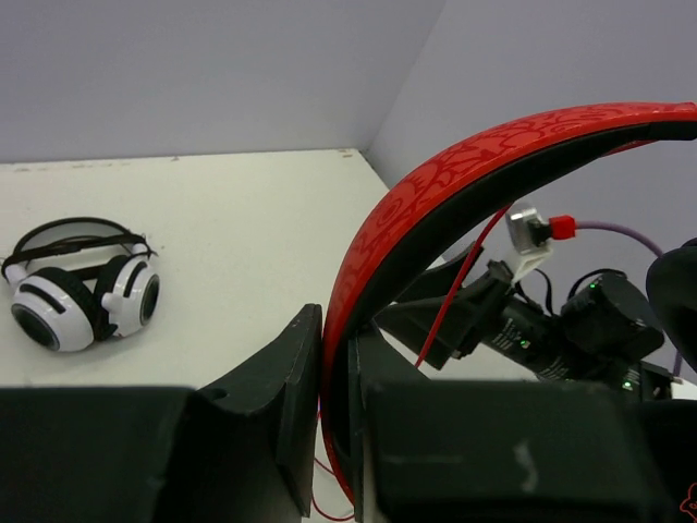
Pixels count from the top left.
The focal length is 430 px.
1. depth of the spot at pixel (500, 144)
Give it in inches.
The camera is 4.0 in from the spot at pixel (500, 144).
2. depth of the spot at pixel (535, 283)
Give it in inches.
The camera is 32.0 in from the spot at pixel (535, 283).
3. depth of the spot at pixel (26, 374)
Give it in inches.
The camera is 18.5 in from the spot at pixel (26, 374).
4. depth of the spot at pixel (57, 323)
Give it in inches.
The camera is 17.4 in from the spot at pixel (57, 323).
